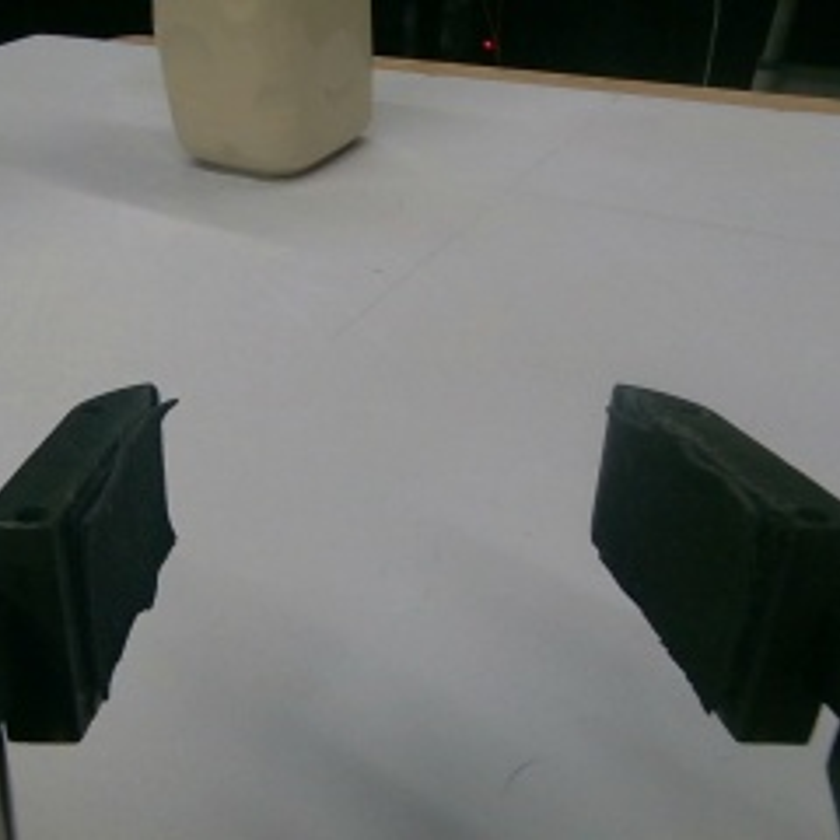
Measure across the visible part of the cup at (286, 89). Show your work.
Actual span ≈ 9.4 cm
Endpoints: (166, 89), (369, 89)
Apparent span = 369 - 166 = 203 px
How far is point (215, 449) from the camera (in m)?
0.20
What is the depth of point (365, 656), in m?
0.15
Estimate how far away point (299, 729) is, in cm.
14.1
